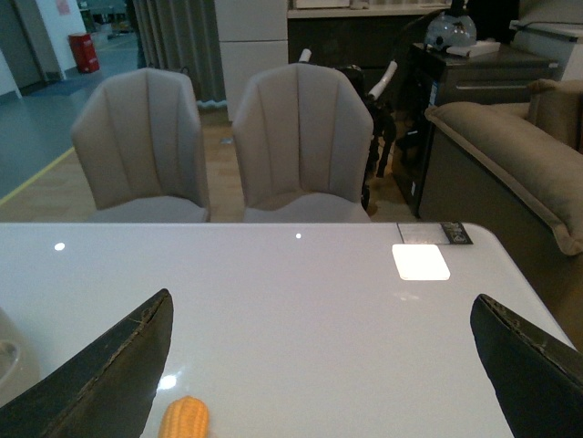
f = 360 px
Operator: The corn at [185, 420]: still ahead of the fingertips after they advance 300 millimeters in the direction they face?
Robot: No.
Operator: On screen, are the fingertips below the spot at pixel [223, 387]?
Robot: No.
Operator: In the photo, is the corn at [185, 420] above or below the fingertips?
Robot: Below.
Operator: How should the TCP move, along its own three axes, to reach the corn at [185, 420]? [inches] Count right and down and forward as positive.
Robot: (-4.5, 11.1, 5.4)
